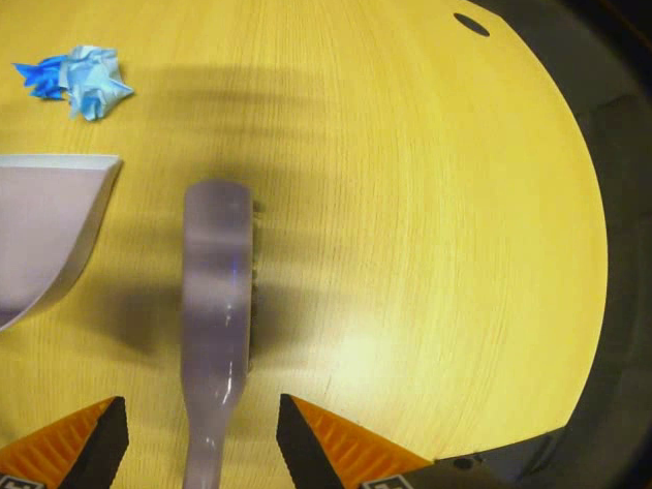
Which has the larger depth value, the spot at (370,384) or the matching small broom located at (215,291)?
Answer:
spot at (370,384)
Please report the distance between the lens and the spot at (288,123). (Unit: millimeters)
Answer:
219
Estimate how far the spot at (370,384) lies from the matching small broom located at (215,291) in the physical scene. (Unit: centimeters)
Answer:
12
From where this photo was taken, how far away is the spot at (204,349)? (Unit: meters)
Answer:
0.14
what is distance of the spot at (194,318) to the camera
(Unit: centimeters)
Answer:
15
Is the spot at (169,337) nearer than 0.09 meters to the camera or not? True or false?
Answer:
false
